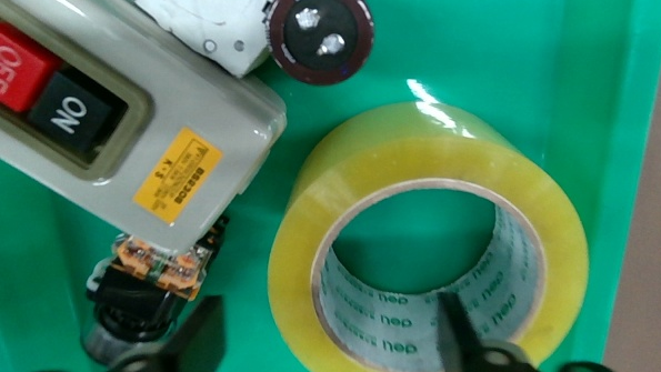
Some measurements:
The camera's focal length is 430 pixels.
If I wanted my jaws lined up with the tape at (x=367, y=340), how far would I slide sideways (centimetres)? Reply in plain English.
The left/right displacement of the tape at (x=367, y=340) relative to the tool tip is 1.4 centimetres to the right.
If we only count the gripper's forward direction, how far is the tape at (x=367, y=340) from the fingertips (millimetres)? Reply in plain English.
Projected onto the approach axis, the distance from the fingertips to the tape at (x=367, y=340) comes to 5 millimetres.
